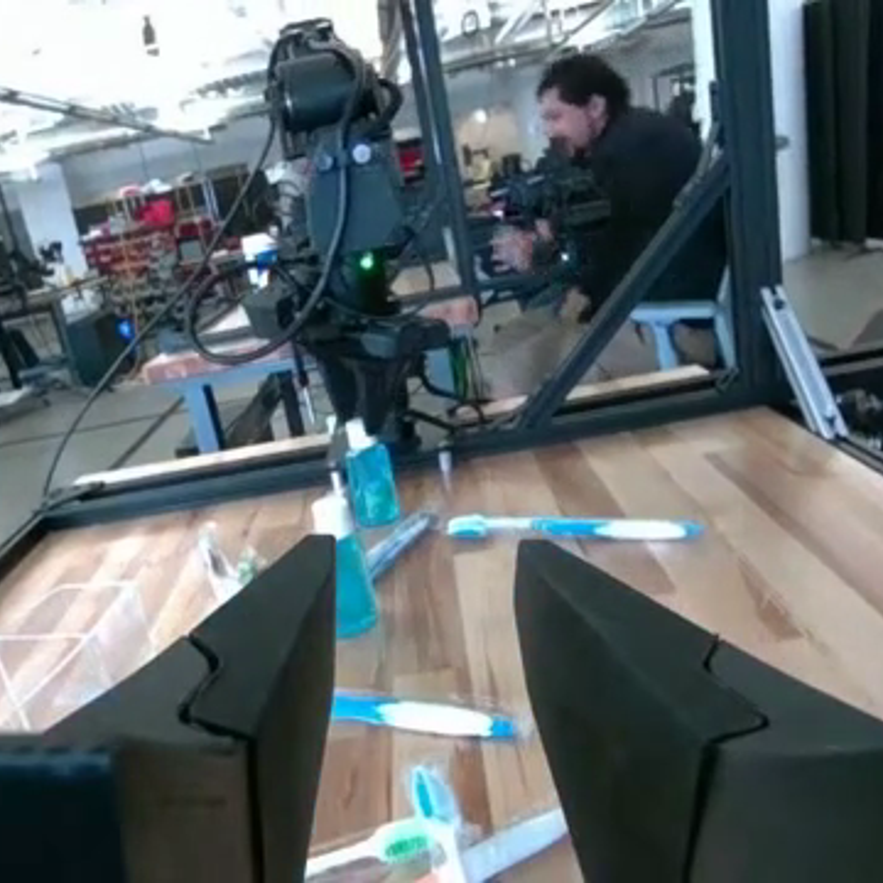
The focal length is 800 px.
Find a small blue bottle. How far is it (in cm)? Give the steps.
Location: (369, 467)
Endpoints: (360, 421), (379, 525)
Apparent size = √((379 − 360)² + (525 − 421)²) = 106 px
Real size ≈ 8.9 cm
Distance from the camera = focal length × real size ÷ apparent size = 800 × 8.9 ÷ 106 = 67.2 cm
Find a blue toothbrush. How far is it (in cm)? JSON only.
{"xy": [472, 526], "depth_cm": 61.3}
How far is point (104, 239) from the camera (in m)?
4.920
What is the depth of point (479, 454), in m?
0.778
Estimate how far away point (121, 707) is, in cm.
6.2
